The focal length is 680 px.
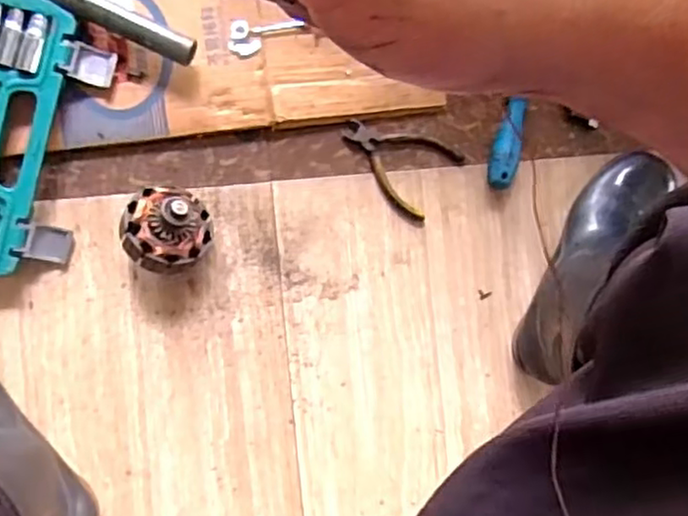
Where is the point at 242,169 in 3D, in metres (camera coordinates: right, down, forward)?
(-0.098, -0.086, 0.659)

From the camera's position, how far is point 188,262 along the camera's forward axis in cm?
60.8

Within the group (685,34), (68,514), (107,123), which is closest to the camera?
(685,34)

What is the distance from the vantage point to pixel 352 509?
26.05 inches

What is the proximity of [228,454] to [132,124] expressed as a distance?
0.326 m

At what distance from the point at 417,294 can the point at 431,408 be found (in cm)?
11.4

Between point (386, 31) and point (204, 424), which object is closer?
point (386, 31)

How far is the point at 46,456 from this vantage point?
22.51 inches

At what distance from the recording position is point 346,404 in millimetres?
666

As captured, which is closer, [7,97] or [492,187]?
[7,97]

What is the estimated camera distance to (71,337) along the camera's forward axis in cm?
64.0

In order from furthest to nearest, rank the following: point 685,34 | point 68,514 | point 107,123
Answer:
point 107,123, point 68,514, point 685,34

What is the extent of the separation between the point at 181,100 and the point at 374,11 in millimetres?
549

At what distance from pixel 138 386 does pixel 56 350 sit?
0.083 m

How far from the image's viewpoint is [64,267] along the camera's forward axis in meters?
0.640

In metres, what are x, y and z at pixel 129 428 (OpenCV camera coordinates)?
(-0.203, 0.161, 0.642)

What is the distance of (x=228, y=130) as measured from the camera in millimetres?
647

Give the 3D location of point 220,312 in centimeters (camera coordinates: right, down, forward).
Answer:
(-11.9, 5.3, 65.3)

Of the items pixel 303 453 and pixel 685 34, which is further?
pixel 303 453

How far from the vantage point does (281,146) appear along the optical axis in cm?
66.4

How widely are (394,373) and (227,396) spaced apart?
0.163 m

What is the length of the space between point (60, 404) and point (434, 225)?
395mm

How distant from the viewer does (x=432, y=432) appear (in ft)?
2.211
